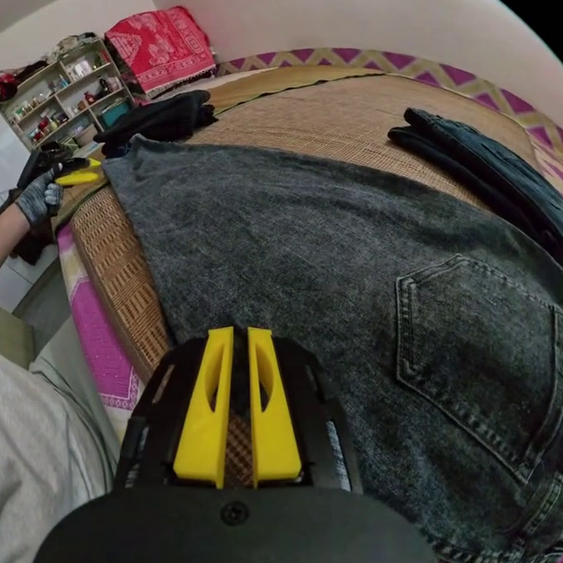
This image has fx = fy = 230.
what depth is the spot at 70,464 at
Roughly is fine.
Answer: Close to 17 centimeters.
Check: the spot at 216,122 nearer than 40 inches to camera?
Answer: yes
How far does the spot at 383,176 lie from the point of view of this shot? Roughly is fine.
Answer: I'd say 29 centimeters.
